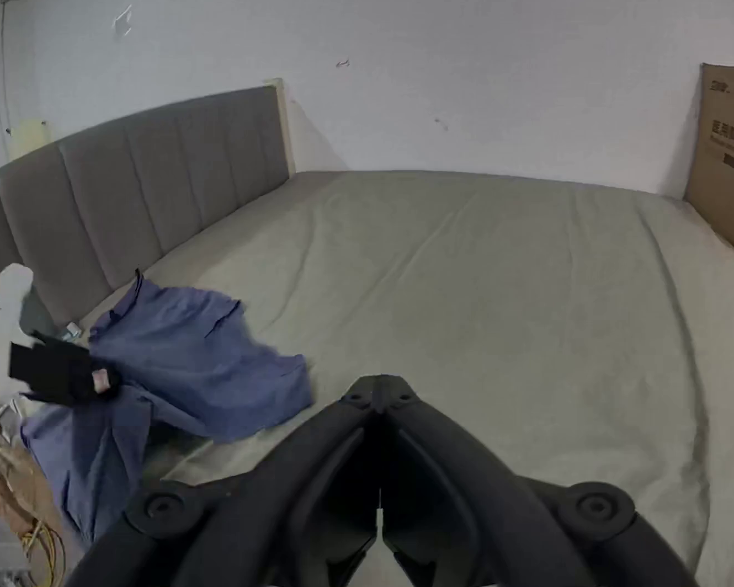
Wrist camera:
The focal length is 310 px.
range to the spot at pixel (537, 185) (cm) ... 81
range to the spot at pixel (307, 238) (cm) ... 66
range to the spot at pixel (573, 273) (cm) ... 46
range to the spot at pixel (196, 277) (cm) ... 57
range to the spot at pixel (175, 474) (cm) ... 26
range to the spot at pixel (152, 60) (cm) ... 103
